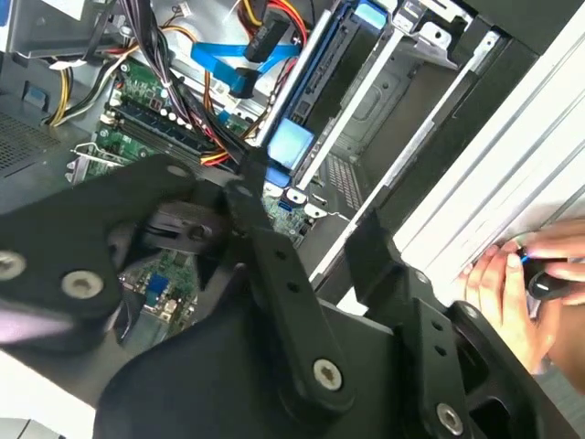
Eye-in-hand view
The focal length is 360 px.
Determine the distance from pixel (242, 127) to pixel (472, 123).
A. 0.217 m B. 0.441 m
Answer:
A
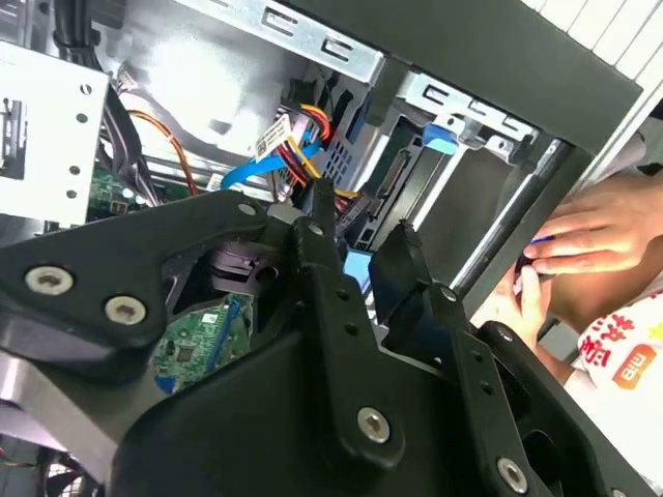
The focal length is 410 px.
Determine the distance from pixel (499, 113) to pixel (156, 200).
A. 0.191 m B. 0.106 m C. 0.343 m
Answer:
A
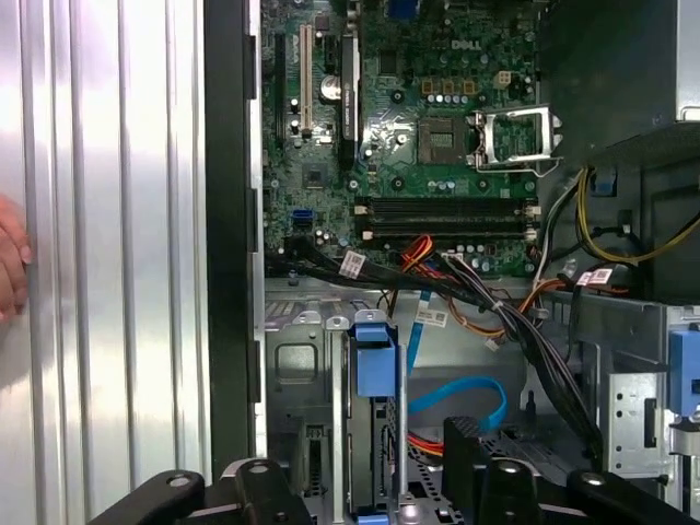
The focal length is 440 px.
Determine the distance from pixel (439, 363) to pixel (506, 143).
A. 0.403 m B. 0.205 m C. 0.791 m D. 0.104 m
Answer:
B
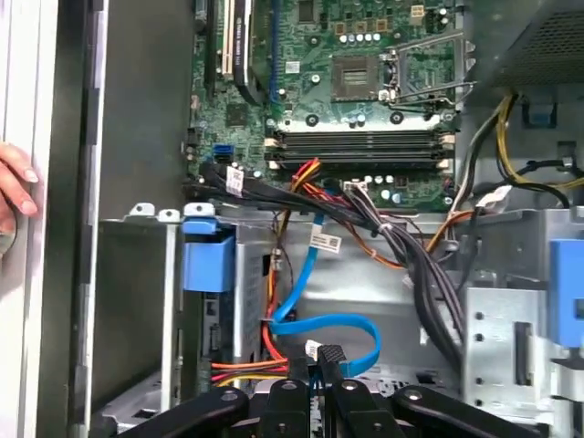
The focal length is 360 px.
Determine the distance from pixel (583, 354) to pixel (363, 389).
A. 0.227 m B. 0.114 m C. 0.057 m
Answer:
B
